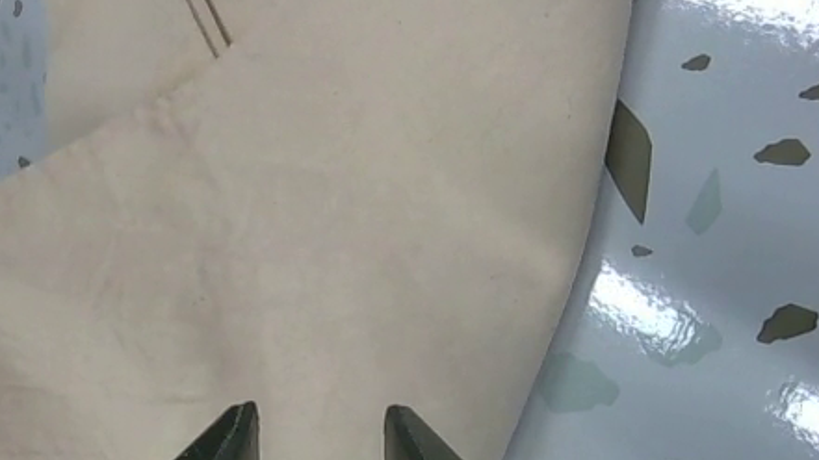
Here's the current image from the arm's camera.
Figure out the distance from the fingertips to the tan cloth at [335, 230]. Measure in cm. No need to be exact. Reply in plain English.
About 11 cm from the tan cloth at [335, 230].
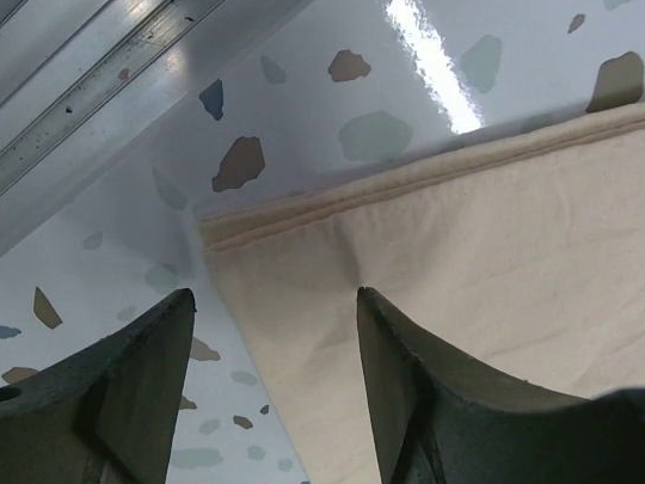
Figure out the distance from the fingertips to the wrap sheet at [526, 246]. Measure in cm. No need to be exact. Reply in plain English.
About 8 cm from the wrap sheet.
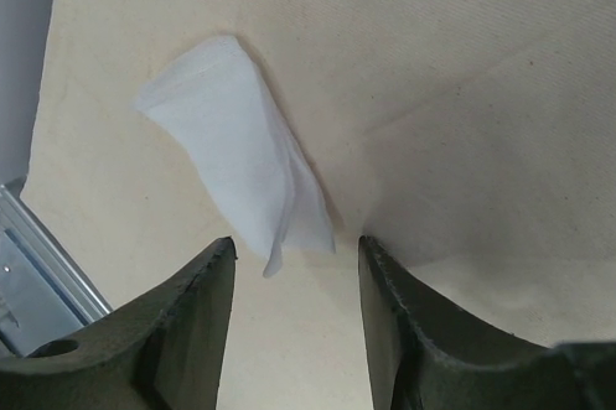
Figure out the distance from the fingertips to the tan wrap sheet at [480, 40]. Measure in cm. No need to be exact. Reply in plain English.
About 8 cm from the tan wrap sheet.
